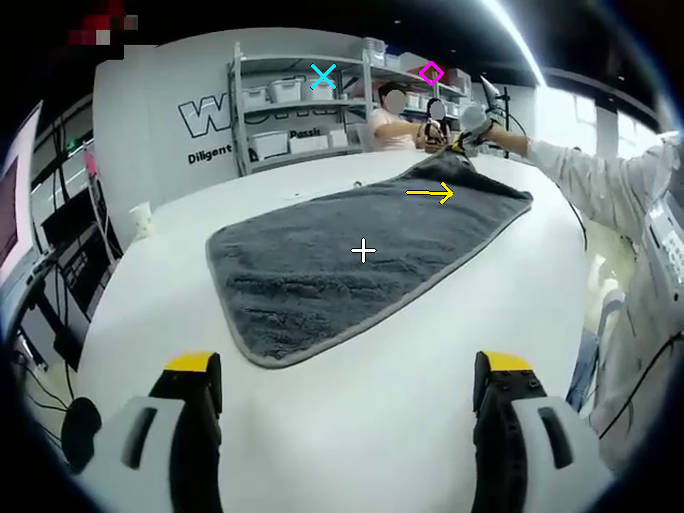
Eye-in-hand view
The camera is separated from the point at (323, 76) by 2.3 m.
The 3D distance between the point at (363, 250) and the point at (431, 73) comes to 5.1 m.
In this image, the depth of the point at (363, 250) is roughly 0.3 m.
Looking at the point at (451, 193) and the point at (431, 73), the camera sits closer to the point at (451, 193).
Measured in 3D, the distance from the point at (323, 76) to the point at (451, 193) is 3.0 m.
